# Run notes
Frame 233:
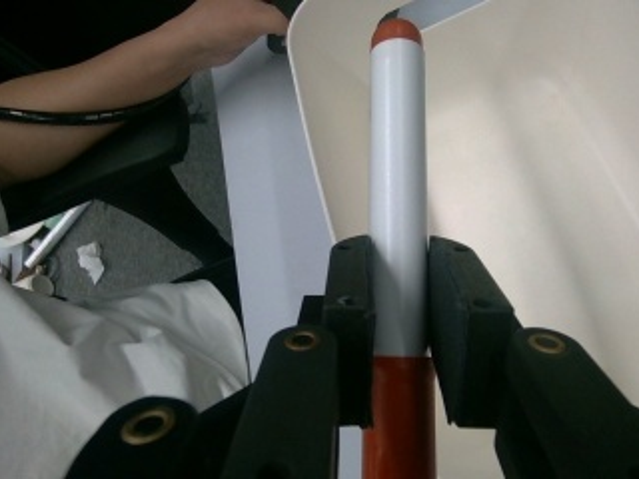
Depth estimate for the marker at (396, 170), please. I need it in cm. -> approximately 10.1 cm
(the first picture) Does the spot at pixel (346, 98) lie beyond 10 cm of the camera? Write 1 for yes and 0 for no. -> 1
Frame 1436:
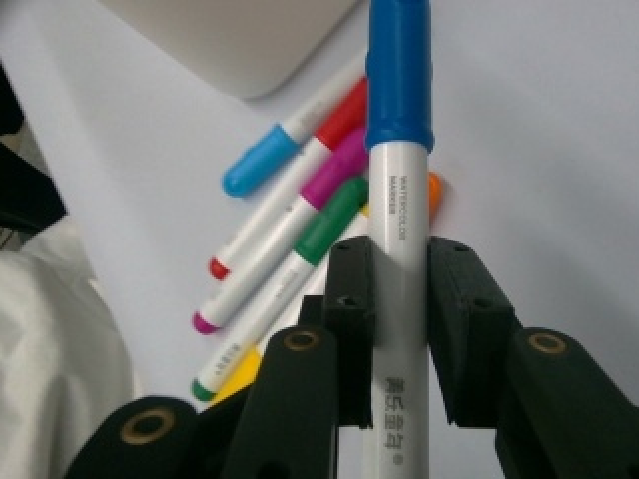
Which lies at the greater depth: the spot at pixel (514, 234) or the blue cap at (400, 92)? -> the spot at pixel (514, 234)
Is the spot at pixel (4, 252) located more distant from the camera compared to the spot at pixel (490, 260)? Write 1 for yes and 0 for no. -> 1
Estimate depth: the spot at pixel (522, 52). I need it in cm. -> approximately 19.4 cm
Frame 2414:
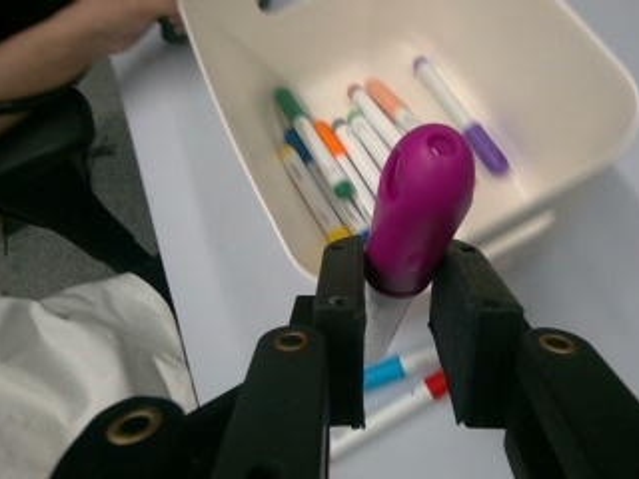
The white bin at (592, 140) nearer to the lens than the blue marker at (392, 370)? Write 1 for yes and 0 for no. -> 1
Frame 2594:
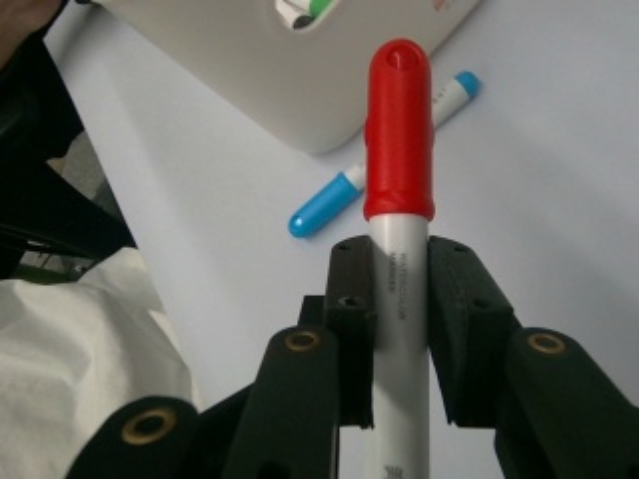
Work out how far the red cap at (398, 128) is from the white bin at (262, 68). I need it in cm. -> approximately 11.6 cm
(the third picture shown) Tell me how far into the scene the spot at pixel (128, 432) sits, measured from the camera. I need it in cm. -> approximately 6.0 cm
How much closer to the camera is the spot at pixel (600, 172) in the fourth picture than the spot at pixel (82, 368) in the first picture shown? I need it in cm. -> 19.4 cm
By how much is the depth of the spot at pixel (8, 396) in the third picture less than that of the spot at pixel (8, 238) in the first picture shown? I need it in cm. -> 110.5 cm
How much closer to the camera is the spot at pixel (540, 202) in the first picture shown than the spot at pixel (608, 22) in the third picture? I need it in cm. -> 7.2 cm
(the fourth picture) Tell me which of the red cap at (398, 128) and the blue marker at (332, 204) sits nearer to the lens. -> the red cap
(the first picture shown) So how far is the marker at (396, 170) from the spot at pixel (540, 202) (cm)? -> approximately 23.3 cm
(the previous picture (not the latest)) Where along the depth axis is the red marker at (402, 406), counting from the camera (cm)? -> approximately 29.1 cm
